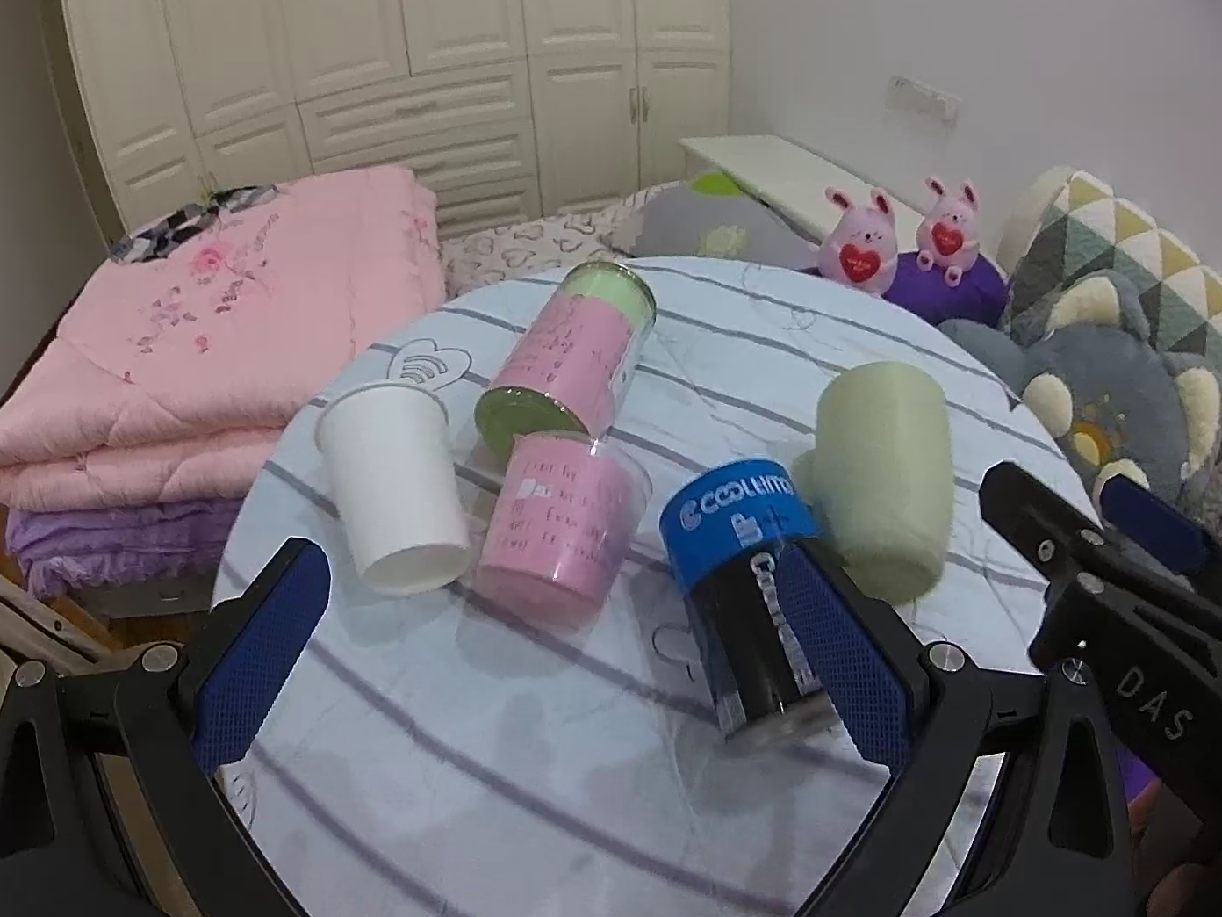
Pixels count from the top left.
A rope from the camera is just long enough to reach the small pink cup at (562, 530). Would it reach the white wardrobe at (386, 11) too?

No.

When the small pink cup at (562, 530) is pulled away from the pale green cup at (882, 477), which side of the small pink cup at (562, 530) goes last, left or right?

Right.

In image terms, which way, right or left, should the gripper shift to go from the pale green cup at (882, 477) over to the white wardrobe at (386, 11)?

Left.

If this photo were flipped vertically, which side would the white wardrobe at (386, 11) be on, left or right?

Left.

